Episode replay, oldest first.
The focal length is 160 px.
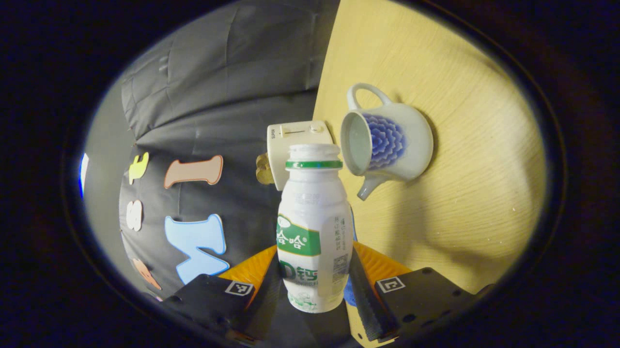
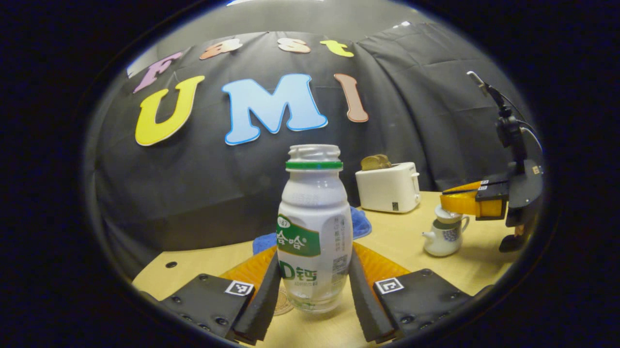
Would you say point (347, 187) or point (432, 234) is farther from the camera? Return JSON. {"answer": "point (347, 187)"}
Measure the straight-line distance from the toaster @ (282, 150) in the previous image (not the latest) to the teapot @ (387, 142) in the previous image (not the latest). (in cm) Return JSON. {"answer_cm": 28.7}
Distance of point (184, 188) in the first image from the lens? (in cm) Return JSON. {"answer_cm": 48.3}
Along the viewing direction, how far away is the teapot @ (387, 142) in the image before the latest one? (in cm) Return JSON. {"answer_cm": 10.4}
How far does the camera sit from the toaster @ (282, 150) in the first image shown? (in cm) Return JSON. {"answer_cm": 35.8}
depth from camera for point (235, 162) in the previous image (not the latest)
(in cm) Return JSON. {"answer_cm": 58.7}
